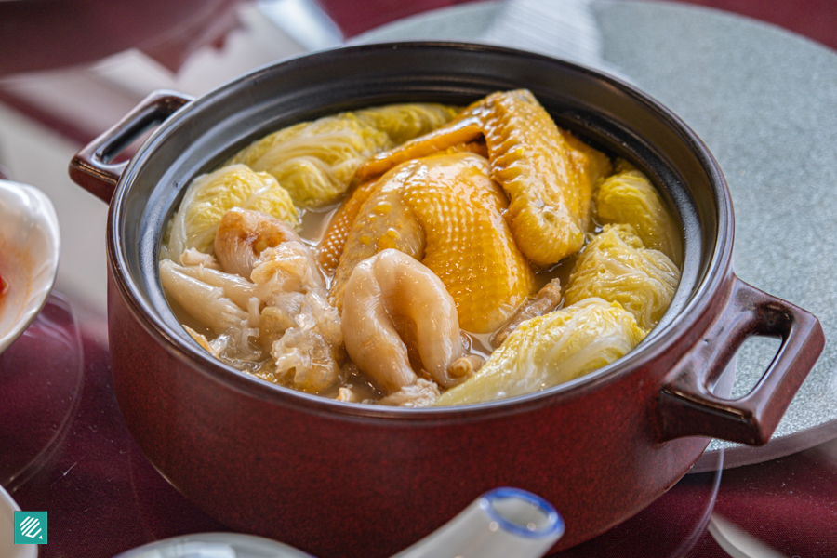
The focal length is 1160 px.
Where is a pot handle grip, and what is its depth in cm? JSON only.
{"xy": [718, 352], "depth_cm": 44.7}
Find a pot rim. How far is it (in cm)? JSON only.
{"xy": [432, 413], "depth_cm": 40.5}
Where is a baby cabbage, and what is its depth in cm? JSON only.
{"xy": [336, 147], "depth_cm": 58.2}
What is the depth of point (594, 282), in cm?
51.4
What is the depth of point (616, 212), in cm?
54.8
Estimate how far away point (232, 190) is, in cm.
55.0
